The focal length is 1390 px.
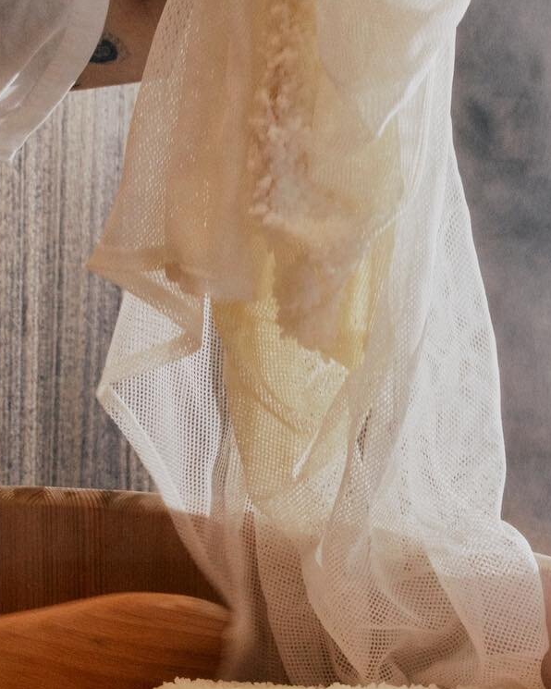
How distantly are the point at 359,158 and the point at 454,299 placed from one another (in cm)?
16

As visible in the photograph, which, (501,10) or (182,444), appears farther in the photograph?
(501,10)

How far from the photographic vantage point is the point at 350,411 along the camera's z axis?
1.06 m

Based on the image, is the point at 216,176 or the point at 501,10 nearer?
the point at 216,176

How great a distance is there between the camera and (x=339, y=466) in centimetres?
113

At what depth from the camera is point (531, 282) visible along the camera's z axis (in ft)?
10.1

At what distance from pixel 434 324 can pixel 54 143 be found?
4.64 ft

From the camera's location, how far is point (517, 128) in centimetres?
307

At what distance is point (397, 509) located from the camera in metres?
1.10

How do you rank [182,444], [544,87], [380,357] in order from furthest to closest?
[544,87] → [182,444] → [380,357]

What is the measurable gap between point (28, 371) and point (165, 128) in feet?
4.31

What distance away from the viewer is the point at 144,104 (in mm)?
1128

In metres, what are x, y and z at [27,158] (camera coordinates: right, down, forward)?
(-0.41, -0.31, 2.32)

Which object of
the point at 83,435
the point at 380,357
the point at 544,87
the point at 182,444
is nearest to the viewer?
the point at 380,357

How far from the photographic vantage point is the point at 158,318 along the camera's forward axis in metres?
1.19

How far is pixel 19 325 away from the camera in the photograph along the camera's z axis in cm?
234

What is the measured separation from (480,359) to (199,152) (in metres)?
0.28

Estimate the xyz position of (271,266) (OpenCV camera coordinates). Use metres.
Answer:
(0.00, -0.06, 1.07)

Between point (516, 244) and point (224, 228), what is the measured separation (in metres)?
2.11

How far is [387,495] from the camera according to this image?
1095 millimetres

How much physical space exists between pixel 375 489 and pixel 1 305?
1.34m

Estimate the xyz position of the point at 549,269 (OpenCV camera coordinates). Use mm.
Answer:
(591, -161, 3005)

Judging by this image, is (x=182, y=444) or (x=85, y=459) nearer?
(x=182, y=444)
